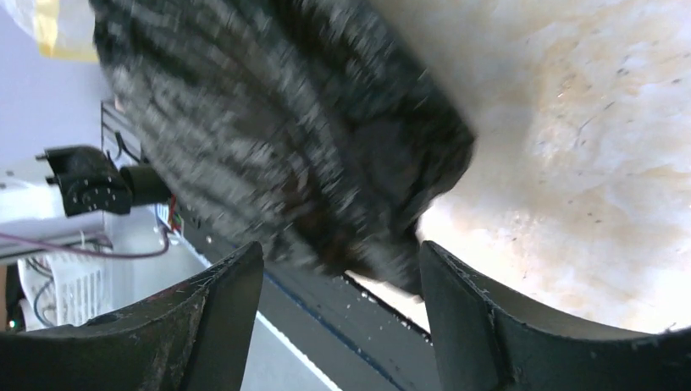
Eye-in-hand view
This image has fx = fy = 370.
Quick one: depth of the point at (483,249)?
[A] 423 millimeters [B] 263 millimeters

B

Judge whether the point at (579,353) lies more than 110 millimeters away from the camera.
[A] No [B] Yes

A

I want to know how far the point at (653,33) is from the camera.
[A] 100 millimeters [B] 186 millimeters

B

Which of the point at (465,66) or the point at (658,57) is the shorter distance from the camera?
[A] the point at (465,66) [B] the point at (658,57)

B

